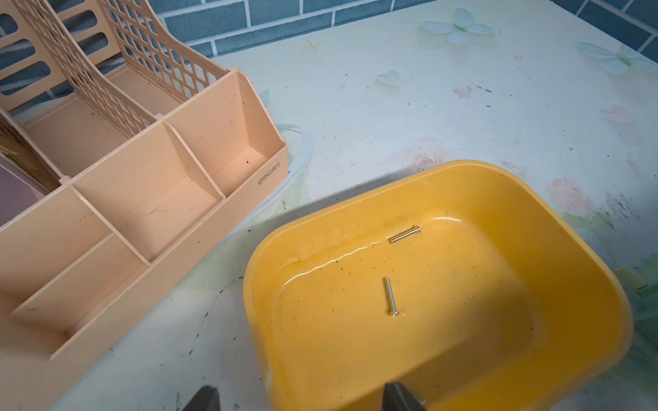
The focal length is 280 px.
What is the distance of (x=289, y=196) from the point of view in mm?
305

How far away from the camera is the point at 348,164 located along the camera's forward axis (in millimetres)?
339

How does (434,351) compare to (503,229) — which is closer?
(434,351)

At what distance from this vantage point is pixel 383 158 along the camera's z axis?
0.349m

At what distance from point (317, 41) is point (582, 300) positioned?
1.494 ft

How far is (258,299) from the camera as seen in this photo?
20.0 centimetres

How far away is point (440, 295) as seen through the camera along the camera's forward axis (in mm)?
259

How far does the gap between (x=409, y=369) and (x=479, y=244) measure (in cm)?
13.7

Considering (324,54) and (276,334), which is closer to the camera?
(276,334)

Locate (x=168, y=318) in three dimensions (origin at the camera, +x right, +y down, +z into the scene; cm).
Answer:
(-14.2, 9.3, 22.9)

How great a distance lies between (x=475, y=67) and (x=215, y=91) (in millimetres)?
403

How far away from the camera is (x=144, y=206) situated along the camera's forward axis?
24.1 centimetres

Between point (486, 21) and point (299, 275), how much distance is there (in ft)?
1.822

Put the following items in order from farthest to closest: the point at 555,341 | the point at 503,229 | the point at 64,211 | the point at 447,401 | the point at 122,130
the point at 122,130 > the point at 503,229 > the point at 555,341 > the point at 447,401 > the point at 64,211

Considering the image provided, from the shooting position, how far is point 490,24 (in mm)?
545

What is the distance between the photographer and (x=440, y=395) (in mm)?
216

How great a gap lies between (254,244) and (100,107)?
10.36 inches

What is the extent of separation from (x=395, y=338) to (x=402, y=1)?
578mm

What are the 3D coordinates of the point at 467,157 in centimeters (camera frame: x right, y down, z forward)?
(16.6, -5.3, 36.3)

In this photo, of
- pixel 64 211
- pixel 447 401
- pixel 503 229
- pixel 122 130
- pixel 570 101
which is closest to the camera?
pixel 64 211

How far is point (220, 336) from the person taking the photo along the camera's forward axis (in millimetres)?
226

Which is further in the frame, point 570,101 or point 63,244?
point 570,101

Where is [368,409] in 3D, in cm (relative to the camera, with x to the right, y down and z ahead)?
(2.9, 14.4, 20.5)
